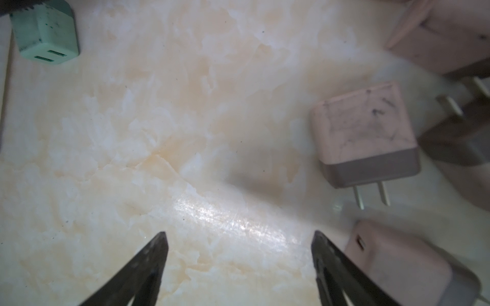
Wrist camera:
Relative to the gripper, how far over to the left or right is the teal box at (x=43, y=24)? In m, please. Left: 0.166 meters.
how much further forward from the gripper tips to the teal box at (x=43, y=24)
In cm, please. Around 10.7 centimeters.
